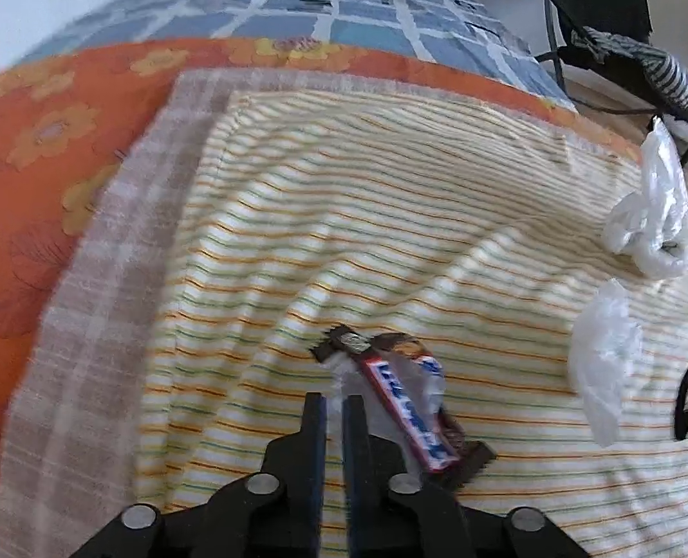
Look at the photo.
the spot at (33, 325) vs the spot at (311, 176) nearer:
the spot at (33, 325)
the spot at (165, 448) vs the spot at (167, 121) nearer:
the spot at (165, 448)
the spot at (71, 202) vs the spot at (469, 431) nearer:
the spot at (469, 431)
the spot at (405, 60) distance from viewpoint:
424 mm
